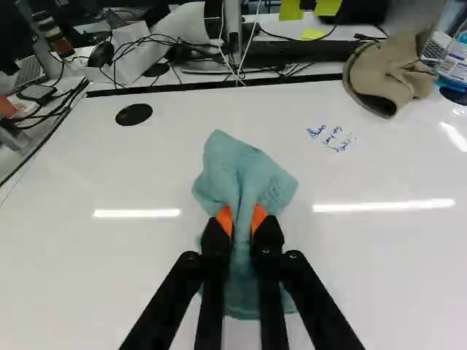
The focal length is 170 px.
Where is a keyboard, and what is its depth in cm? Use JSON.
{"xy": [270, 54], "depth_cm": 50.3}
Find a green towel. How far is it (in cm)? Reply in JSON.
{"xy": [241, 178], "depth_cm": 15.8}
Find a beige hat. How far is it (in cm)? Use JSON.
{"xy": [384, 74], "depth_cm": 43.6}
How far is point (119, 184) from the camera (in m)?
0.310
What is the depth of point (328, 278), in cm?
21.6
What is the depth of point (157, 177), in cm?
31.6
